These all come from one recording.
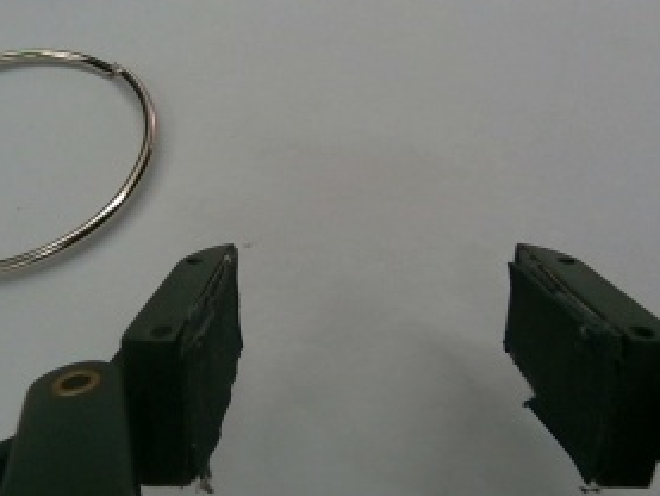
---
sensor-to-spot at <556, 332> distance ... 7.9 cm
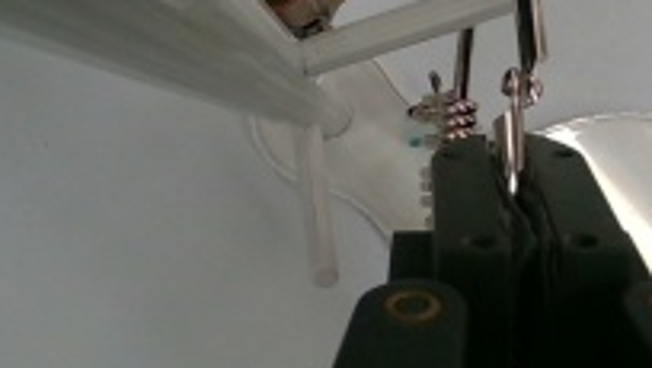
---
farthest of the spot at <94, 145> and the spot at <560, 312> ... the spot at <94, 145>
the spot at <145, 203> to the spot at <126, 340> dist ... 5.5 cm
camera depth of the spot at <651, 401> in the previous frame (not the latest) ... 6.6 cm
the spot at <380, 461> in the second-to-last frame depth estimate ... 11.1 cm
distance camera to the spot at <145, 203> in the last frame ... 29.4 cm
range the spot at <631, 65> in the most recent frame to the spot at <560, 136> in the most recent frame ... 4.2 cm
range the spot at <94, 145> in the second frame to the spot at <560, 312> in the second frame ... 24.9 cm
